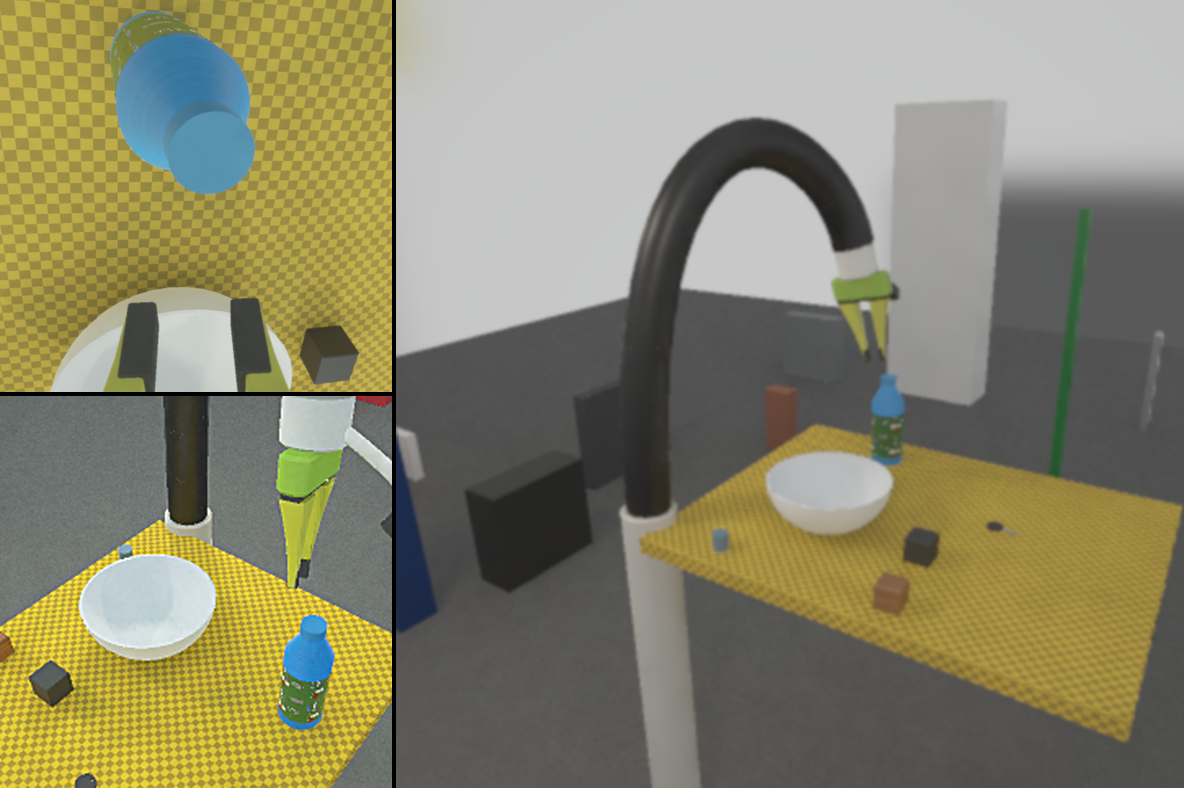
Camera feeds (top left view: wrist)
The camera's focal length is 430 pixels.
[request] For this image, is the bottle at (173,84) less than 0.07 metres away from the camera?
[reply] No
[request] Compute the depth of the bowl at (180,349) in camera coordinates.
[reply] 0.418 metres
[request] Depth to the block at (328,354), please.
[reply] 0.416 metres
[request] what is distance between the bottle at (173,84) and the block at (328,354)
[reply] 0.351 metres
